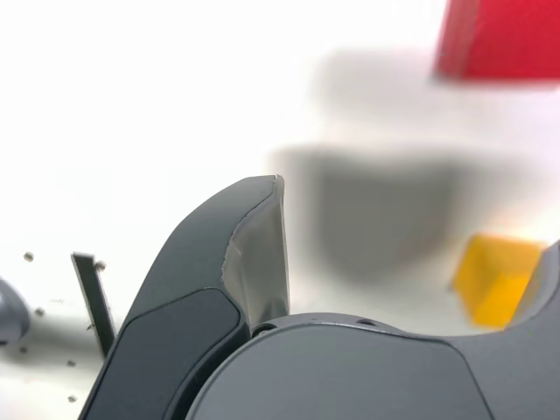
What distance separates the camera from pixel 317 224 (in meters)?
0.228

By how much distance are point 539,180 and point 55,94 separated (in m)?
0.295

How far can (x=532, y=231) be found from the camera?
208 millimetres

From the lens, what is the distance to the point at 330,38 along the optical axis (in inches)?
6.90

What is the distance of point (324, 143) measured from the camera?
7.95 inches

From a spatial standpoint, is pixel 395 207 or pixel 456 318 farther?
pixel 456 318

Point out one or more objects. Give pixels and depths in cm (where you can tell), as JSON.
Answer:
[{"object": "black strip", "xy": [94, 297], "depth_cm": 29.5}, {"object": "yellow cube", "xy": [494, 276], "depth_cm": 18.8}, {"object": "red cube", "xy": [499, 39]}]

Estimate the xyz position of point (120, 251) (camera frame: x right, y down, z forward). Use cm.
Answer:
(-12.3, 3.2, 26.5)

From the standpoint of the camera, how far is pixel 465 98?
179 millimetres

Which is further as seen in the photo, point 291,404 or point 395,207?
point 395,207

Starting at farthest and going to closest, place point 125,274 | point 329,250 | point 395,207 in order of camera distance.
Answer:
point 125,274 → point 329,250 → point 395,207

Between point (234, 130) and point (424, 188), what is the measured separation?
0.120 m

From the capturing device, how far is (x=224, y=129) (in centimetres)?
20.6

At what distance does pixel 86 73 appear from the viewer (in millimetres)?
202

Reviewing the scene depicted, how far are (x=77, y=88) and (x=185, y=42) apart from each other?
0.077 meters

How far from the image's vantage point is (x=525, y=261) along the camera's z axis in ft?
0.636

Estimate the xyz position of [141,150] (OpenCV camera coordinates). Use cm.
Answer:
(-8.8, -3.9, 22.1)

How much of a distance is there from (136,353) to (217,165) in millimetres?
165
